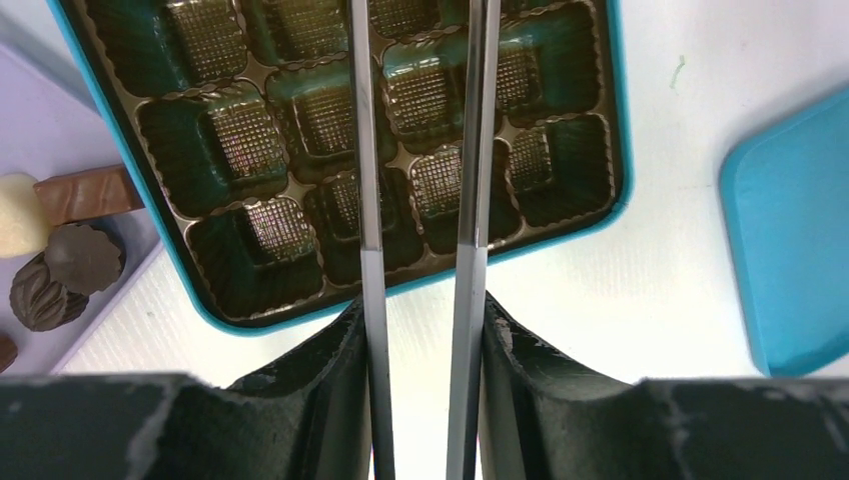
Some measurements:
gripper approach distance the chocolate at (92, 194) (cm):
4.7
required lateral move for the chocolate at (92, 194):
left
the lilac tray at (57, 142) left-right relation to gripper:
left
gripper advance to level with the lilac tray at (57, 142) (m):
0.067
